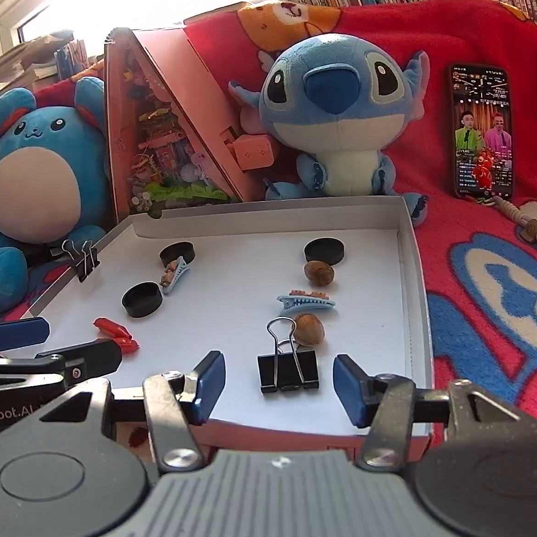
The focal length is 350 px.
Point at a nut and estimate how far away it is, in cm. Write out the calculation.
Location: (310, 330)
Endpoints: (293, 330), (324, 330)
Size in the image = 324 - 293 = 31 px
Physical size ≈ 1.9 cm
Distance = focal length · physical size / size in the image = 350 · 1.9 / 31 = 21.5 cm
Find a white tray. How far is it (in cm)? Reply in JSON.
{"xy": [420, 315], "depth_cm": 18.0}
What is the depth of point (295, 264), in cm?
28.8
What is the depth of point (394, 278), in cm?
25.1
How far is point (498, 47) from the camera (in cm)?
27.4
